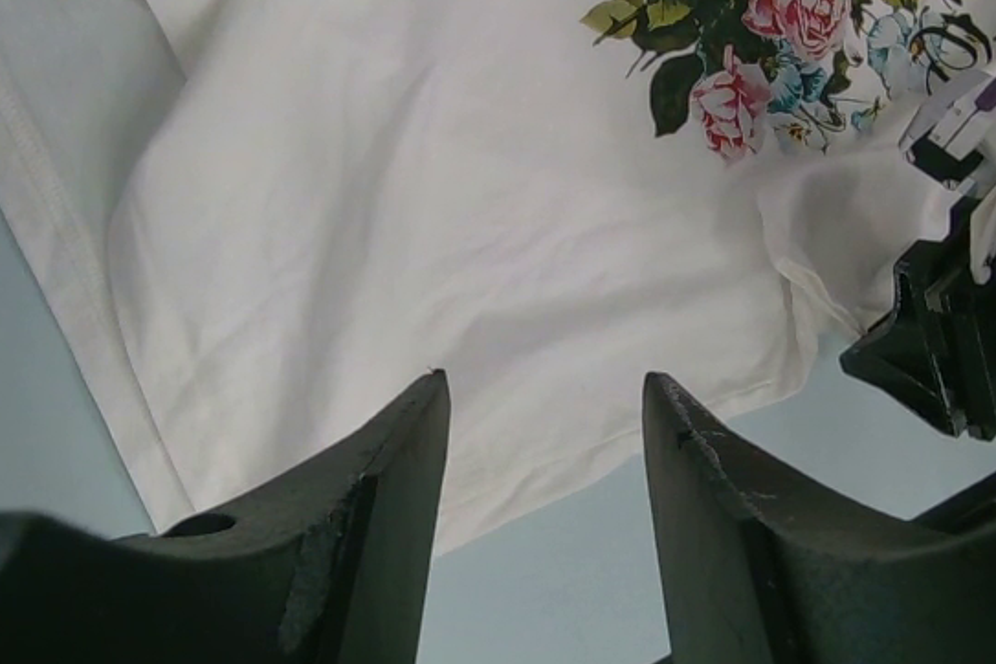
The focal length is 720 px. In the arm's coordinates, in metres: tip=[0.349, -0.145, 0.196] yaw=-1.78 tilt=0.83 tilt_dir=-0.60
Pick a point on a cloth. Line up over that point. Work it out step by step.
Cloth: pixel (408, 171)
Where the gripper would land: (384, 296)
Offset right in the picture ≈ 0.012 m
Offset up in the picture ≈ 0.055 m
Picture right, in the arm's axes = (cos(yaw), sin(yaw)) = (cos(-1.78), sin(-1.78)) = (-0.208, -0.978)
Picture up, in the arm's axes = (-sin(yaw), cos(yaw)) = (0.978, -0.208)
Move = offset right · picture right + offset up · picture up = 0.012 · (-0.208, -0.978) + 0.055 · (0.978, -0.208) = (0.051, -0.023) m
New position = tip + move = (0.349, -0.145) + (0.051, -0.023) = (0.400, -0.168) m
Length of the move = √(0.051² + (-0.023)²) = 0.056 m
Lined up before moving (within 0.02 m)? 0.056 ≥ 0.02, so no
